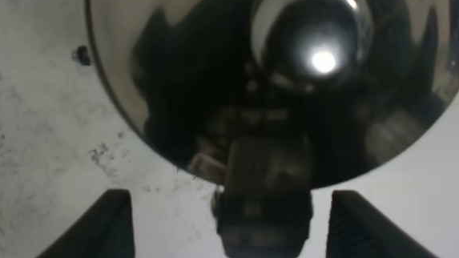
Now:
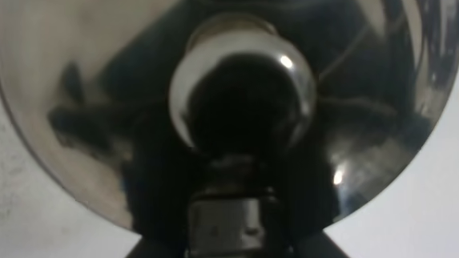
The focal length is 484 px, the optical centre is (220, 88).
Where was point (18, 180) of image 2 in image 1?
[59, 180]
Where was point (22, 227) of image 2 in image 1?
[59, 227]
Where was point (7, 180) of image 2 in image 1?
[49, 180]
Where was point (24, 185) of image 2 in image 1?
[65, 185]
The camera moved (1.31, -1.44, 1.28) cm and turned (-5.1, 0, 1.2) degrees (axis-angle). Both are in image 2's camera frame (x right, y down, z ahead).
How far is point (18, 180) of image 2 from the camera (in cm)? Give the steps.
Same point in image 1: (59, 180)
Lens distortion: small
With the camera's turn undone = (59, 180) rotated by (5.1, 0, -1.2) degrees = (63, 139)
Shift in x = 63 - 18 = 45 px
Pixels from centre = 63 - 220 = -157 px
Depth = (focal length × move right - pixels from centre × move ahead) / shift = (484 × 1.31 - (-157) × 1.28) / 45 = (634.04 - (-200.96)) / 45 = 835 / 45 = 18.6 cm
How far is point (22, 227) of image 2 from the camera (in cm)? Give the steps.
Same point in image 1: (59, 227)
Lens distortion: small
With the camera's turn undone = (59, 227) rotated by (5.1, 0, -1.2) degrees = (65, 185)
Shift in x = 65 - 22 = 43 px
Pixels from centre = 65 - 220 = -155 px
Depth = (focal length × move right - pixels from centre × move ahead) / shift = (484 × 1.31 - (-155) × 1.28) / 43 = (634.04 - (-198.4)) / 43 = 832.44 / 43 = 19.4 cm
